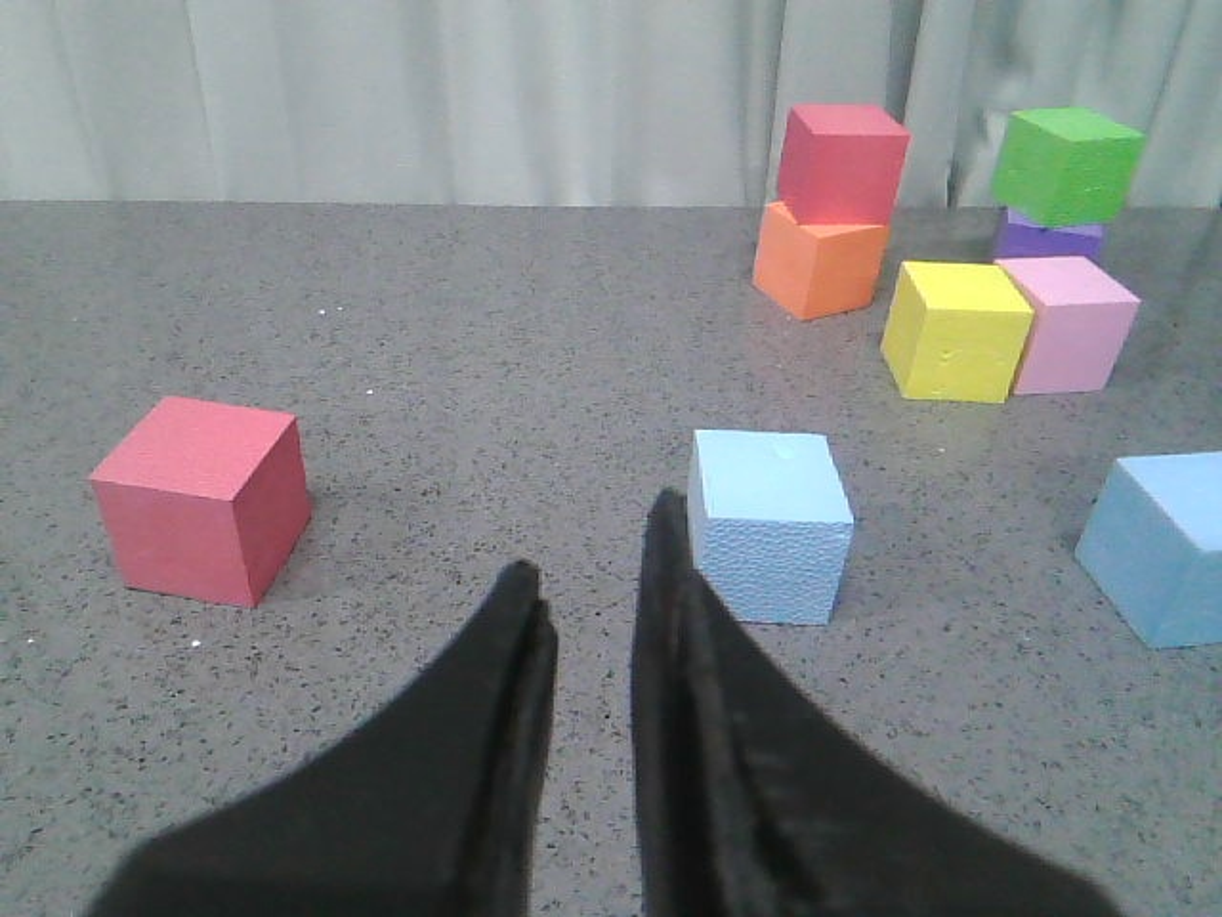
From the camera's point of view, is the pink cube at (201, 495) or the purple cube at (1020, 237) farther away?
The purple cube
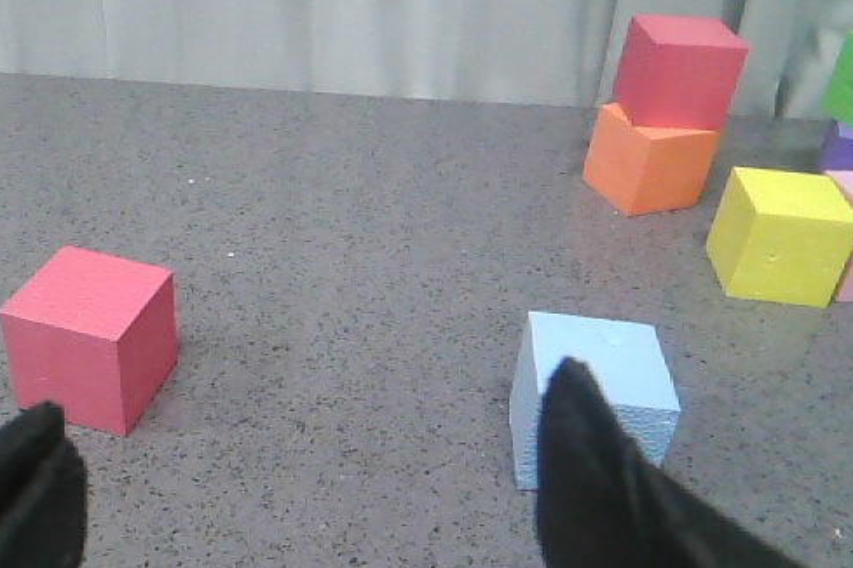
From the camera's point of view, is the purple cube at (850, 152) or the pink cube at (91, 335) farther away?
The purple cube
